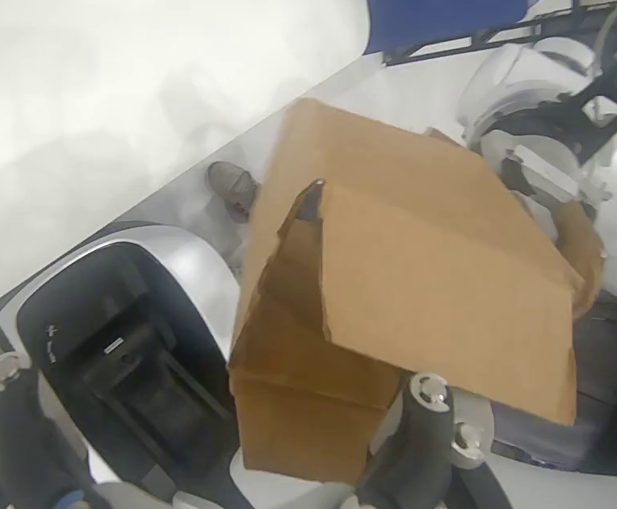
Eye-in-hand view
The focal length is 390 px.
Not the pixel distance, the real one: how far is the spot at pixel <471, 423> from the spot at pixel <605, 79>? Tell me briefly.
distance from the spot at pixel <471, 423> to the spot at pixel <605, 79> is roughly 22.9 cm
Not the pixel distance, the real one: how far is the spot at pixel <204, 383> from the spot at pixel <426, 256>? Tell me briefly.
distance from the spot at pixel <204, 383> to the spot at pixel <426, 256> is roughly 81.3 cm
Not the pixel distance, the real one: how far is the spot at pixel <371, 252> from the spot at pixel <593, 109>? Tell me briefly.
distance from the spot at pixel <371, 252> to the spot at pixel <593, 109> is roughly 24.1 cm
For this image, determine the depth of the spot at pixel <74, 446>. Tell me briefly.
From the viewpoint of this photo, the spot at pixel <74, 446> is 6.6 cm away.
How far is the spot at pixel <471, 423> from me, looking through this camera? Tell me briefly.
The spot at pixel <471, 423> is at a depth of 9.7 cm.
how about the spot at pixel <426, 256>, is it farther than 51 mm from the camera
yes
